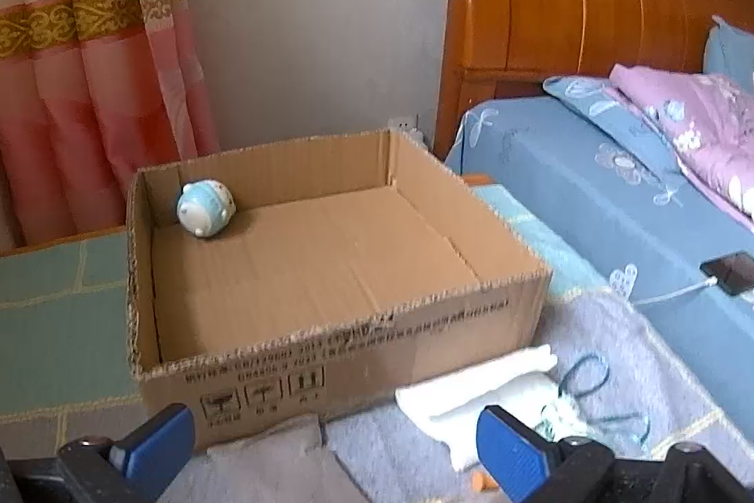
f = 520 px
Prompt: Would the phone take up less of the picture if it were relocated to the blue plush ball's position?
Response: no

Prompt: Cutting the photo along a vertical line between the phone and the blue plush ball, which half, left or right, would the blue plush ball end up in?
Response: left

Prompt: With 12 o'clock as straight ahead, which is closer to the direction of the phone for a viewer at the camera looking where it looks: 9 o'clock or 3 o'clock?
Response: 3 o'clock

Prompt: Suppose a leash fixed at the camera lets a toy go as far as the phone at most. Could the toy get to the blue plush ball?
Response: yes

